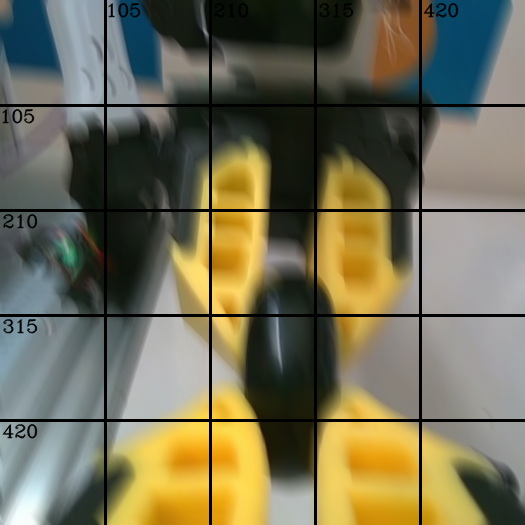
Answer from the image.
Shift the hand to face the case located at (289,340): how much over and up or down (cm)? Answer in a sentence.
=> To aim the arm at the case located at (289,340), jog it 0.1 cm to the left and 2.2 cm up.
